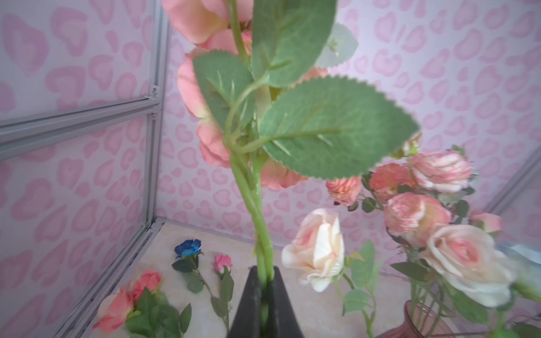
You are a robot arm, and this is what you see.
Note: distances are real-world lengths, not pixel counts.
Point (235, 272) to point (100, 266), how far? 0.368 m
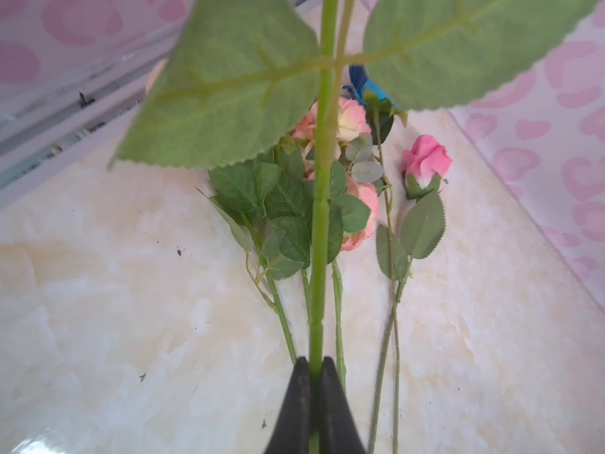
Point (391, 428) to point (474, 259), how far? 0.219 m
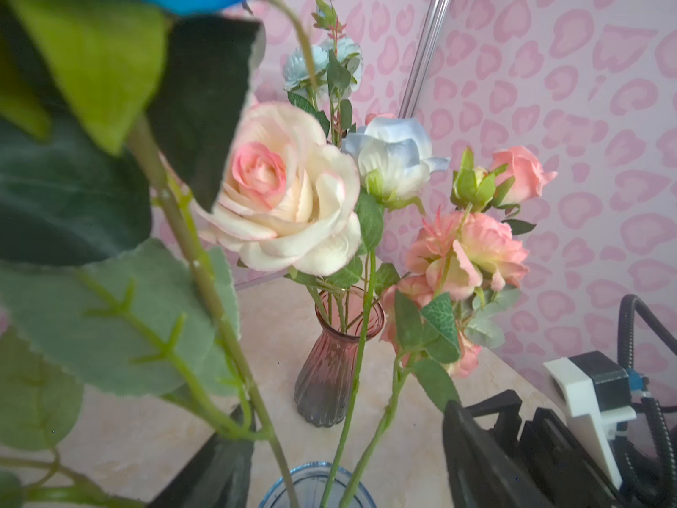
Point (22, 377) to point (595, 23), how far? 0.800 m
